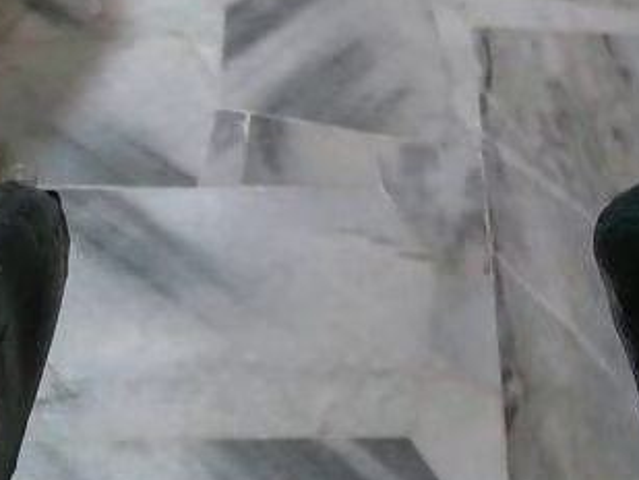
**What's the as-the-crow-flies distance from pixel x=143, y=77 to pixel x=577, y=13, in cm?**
67.9cm.

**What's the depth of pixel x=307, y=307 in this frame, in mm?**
951mm.

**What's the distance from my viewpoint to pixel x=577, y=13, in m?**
1.297m.

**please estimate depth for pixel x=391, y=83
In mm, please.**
1166mm.

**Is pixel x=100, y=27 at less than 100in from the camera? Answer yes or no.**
Yes.

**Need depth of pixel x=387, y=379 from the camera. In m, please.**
0.913m.

